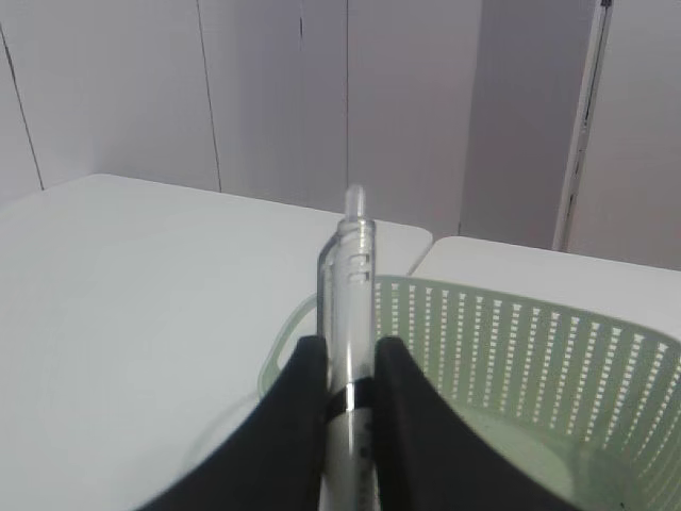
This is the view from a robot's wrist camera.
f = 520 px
Input: If you stretched a string from point (6, 168) straight to point (147, 151), how long would it be? [centimeters] Just the number.
Output: 27.0
Input: Depth check: which is nearer the camera, point (147, 151) or point (488, 128)?
Output: point (147, 151)
Input: please estimate depth for point (460, 132)
[centimeters] Just the number.
Output: 157.8
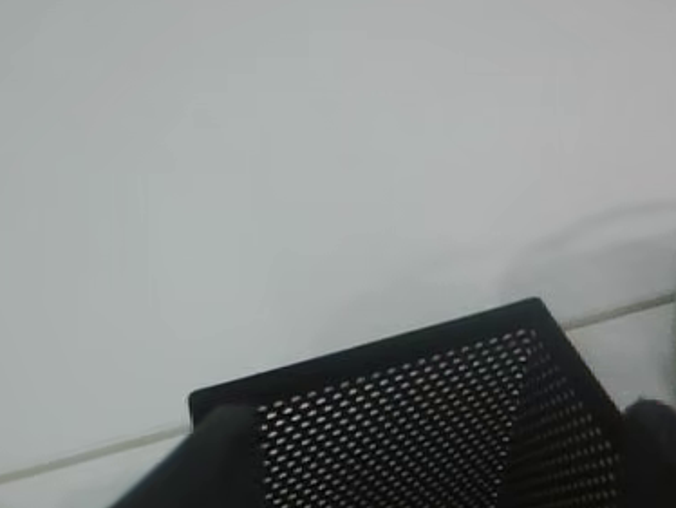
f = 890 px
Input: If you stretched a string from point (0, 150) straight to point (0, 422), how long would it be? [centimeters] Just the number.
Output: 14.5
Input: Depth check: which is nearer the camera, point (125, 205) or point (0, 422)?
Output: point (0, 422)
Input: please estimate depth for point (563, 470)
[centimeters] Just the number.
Output: 18.1
